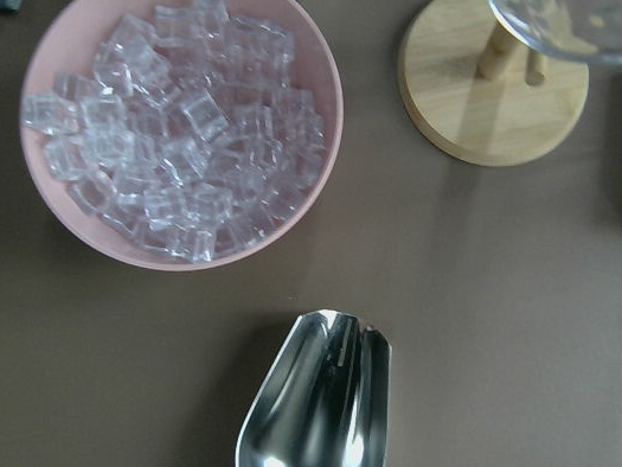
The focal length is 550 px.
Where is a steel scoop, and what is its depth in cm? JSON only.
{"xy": [312, 443], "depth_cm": 36.5}
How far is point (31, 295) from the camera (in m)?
0.411
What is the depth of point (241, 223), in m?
0.377
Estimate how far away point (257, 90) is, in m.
0.399
